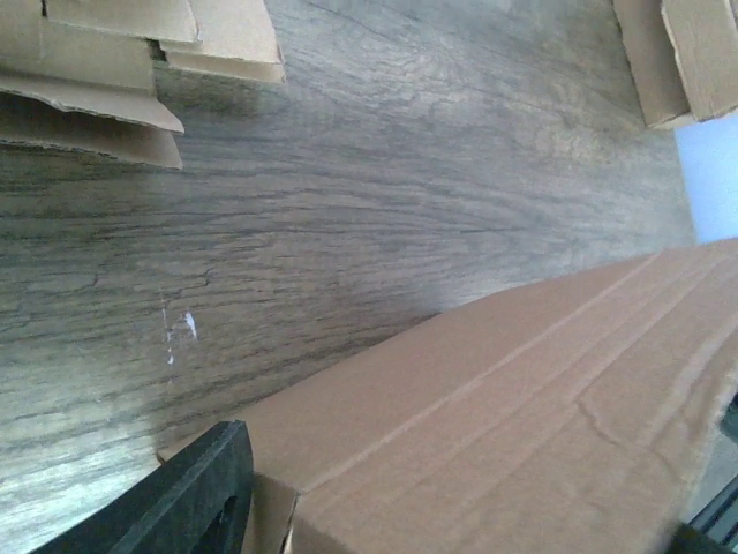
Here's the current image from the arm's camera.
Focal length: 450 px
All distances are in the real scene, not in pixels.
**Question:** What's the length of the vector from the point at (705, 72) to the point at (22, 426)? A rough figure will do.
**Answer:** 24 inches

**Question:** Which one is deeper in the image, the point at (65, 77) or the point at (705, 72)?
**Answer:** the point at (705, 72)

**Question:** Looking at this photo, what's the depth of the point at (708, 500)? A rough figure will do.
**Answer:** 19 inches

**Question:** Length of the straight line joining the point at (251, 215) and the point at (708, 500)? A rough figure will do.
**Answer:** 22 inches

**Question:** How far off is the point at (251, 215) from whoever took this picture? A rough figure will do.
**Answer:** 9 inches

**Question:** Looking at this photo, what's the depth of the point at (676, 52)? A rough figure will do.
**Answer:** 18 inches

